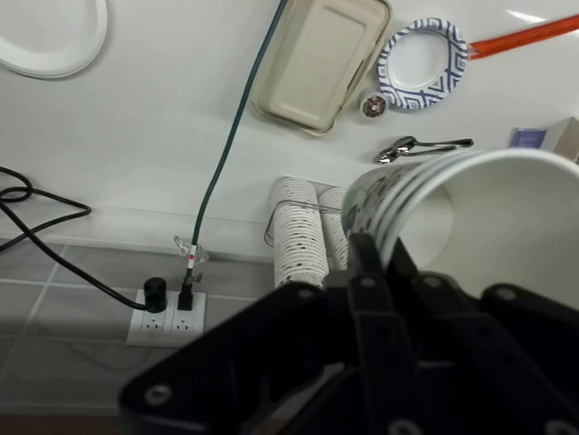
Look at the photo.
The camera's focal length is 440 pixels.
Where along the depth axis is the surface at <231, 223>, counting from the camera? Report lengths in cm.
Maybe 97.0 cm.
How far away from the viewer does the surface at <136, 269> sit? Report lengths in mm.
Roughly 811 mm from the viewpoint.
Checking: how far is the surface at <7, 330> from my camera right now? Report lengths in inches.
Somewhere near 25.9 in.
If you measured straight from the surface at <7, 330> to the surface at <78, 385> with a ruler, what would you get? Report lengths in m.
That's roughly 0.144 m.
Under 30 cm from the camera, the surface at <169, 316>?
No.
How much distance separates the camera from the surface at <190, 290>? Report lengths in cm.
Close to 73.6 cm.
